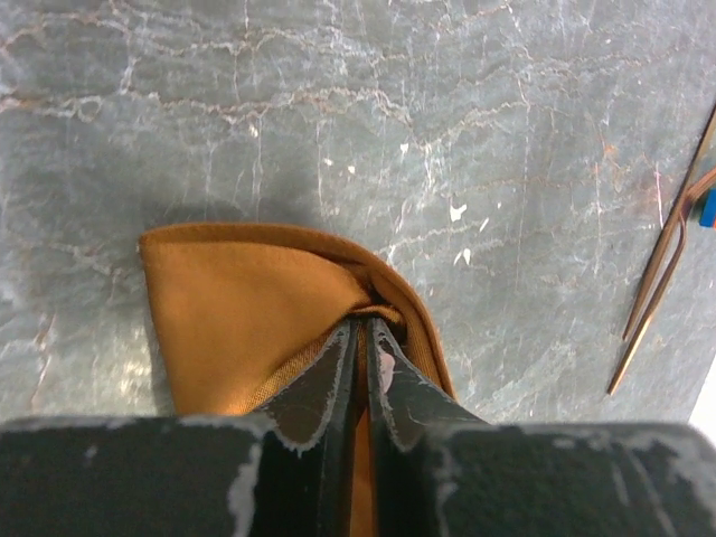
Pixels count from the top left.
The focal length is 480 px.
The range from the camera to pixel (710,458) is 32 millimeters.
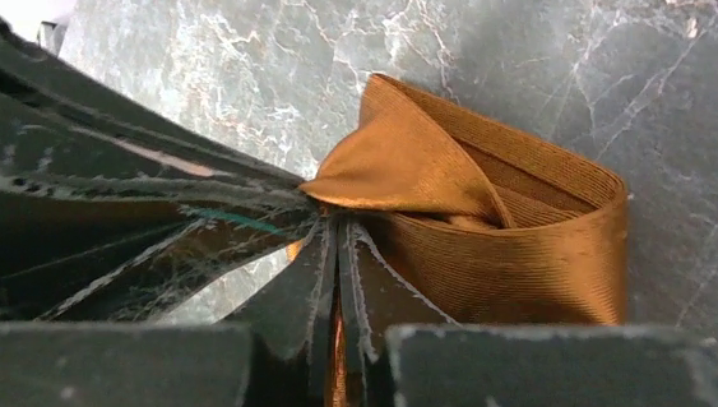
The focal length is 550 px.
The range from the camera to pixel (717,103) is 100 millimeters.
